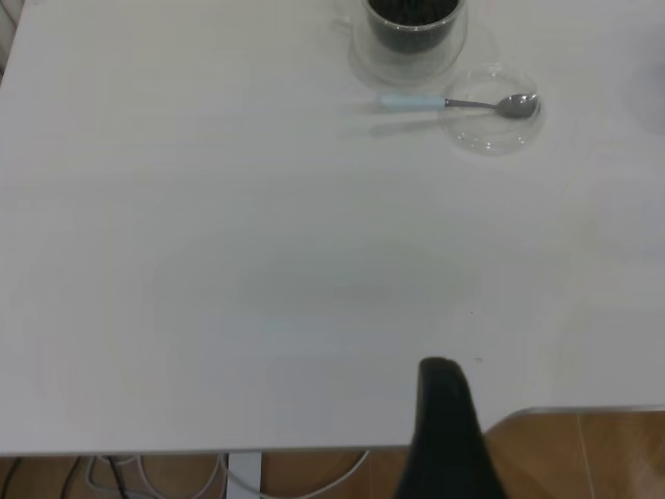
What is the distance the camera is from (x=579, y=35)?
602 millimetres

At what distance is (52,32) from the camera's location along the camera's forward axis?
620 mm

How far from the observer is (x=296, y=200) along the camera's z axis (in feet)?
1.752

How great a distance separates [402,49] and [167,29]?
23.6 cm

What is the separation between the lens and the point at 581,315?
1.588ft

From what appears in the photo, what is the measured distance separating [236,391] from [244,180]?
18.1cm

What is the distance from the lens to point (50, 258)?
0.516m

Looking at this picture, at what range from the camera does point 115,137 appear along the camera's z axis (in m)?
0.566

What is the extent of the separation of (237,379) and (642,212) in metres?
0.348

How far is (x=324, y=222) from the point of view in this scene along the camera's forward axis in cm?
52.4

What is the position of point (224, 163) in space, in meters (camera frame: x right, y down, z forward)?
(-0.099, -0.081, 0.551)

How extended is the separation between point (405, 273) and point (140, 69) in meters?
0.318

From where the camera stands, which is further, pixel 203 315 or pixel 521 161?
pixel 521 161

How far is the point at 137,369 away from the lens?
476 millimetres

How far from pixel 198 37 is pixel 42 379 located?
34.2 cm

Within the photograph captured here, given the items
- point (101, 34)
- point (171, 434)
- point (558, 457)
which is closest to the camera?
point (171, 434)

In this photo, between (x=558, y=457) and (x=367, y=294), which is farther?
(x=558, y=457)

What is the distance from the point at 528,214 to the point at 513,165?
0.158ft

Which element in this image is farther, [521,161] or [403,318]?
[521,161]

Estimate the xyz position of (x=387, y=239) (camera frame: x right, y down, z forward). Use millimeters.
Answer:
(39, -14, 516)

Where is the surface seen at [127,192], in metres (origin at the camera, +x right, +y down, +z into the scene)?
(-0.179, -0.054, 0.541)

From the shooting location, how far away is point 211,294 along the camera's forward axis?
0.500 meters

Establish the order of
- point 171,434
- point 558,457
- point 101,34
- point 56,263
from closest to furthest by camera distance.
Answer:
1. point 171,434
2. point 56,263
3. point 101,34
4. point 558,457
